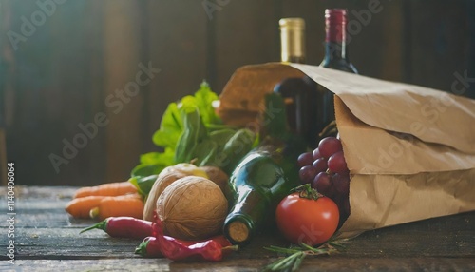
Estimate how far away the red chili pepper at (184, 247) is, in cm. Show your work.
Edge pixels: (152, 223), (236, 249)
Actual span ≈ 11.3 cm
Span in pixels = √((236 - 152)² + (249 - 223)²) = 88 px
Focal length ≈ 600 px
Distance from the camera = focal length · actual span / span in pixels = 600 · 11.3 / 88 = 77.0 cm
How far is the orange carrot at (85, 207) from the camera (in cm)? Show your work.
Edge pixels: (65, 210), (104, 196)
Actual span ≈ 7.6 cm
Span in pixels = √((104 - 65)² + (210 - 196)²) = 41 px
Distance from the camera = focal length · actual span / span in pixels = 600 · 7.6 / 41 = 111.2 cm
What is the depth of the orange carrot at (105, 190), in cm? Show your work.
Edge pixels: (74, 195), (136, 188)
Actual span ≈ 12.7 cm
Span in pixels = √((136 - 74)² + (195 - 188)²) = 62 px
Distance from the camera = focal length · actual span / span in pixels = 600 · 12.7 / 62 = 122.9 cm
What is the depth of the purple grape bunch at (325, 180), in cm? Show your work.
Edge pixels: (322, 138), (343, 219)
Actual span ≈ 12.7 cm
Span in pixels = √((343 - 322)² + (219 - 138)²) = 84 px
Distance from the camera = focal length · actual span / span in pixels = 600 · 12.7 / 84 = 90.7 cm
